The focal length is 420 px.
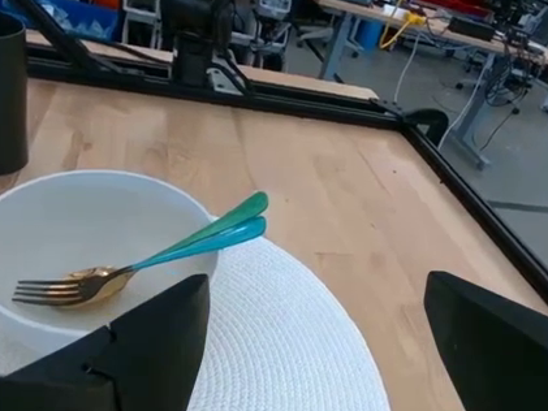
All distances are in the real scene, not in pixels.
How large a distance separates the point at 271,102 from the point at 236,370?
1.471ft

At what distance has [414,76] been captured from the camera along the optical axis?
390.4 centimetres

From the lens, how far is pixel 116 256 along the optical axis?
0.341 meters

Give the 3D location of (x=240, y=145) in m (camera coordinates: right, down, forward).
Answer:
(-0.044, -0.078, 0.552)

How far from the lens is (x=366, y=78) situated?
11.515 ft

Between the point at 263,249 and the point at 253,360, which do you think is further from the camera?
the point at 263,249

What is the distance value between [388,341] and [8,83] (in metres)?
0.383

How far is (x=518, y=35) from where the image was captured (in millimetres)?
2445

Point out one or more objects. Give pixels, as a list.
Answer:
- fork (137, 269)

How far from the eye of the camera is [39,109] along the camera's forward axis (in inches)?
19.61

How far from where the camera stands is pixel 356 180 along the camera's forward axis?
55.3 cm

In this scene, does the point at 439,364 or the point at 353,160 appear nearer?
the point at 439,364

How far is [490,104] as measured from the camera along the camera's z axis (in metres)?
2.990

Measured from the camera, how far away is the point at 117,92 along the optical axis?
58.1cm

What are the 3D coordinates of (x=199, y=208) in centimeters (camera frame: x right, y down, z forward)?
(-5.5, 0.3, 31.1)

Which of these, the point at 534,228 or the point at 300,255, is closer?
the point at 300,255

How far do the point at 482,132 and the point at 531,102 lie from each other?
5.573ft

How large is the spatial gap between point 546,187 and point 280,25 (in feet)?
6.907
